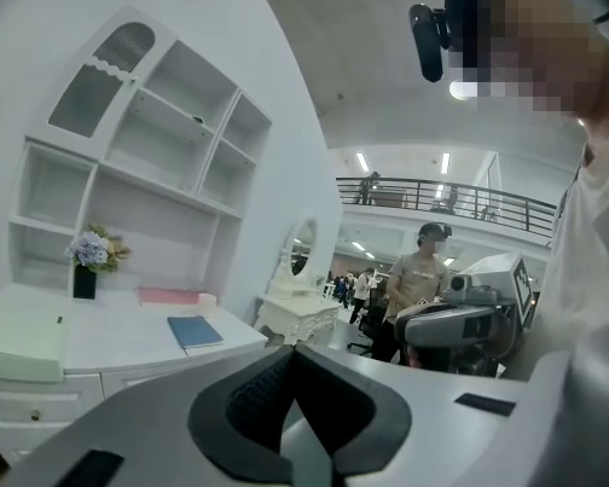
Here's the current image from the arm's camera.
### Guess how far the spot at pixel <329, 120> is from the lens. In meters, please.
4.60

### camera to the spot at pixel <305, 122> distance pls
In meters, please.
1.63

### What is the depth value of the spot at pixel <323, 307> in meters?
1.59

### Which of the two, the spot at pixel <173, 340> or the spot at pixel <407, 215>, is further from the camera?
spot at pixel <407, 215>

